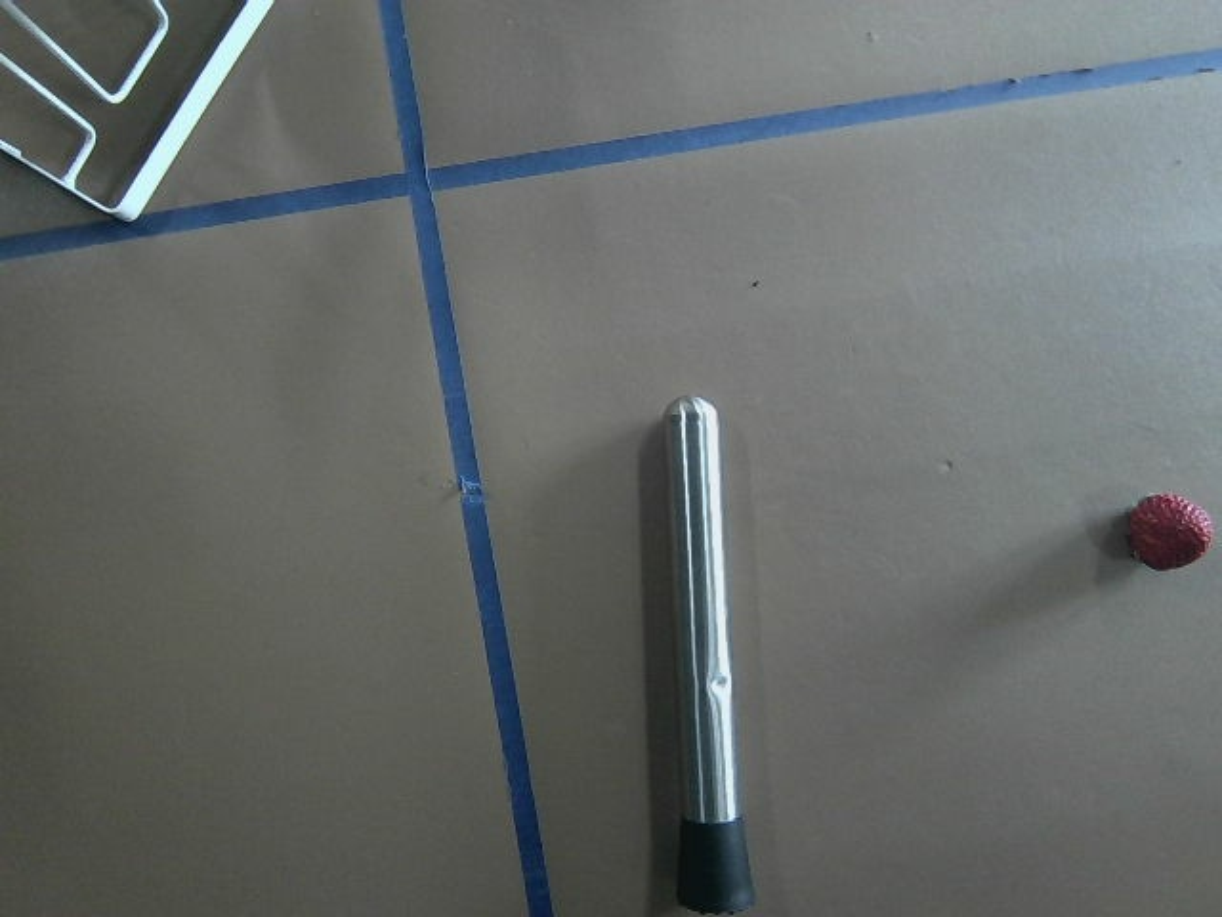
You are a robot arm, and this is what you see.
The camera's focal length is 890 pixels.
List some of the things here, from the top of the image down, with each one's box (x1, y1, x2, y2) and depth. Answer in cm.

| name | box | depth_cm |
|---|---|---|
| silver metal muddler | [666, 397, 754, 913] | 35.8 |
| red raspberry | [1128, 493, 1212, 571] | 36.7 |

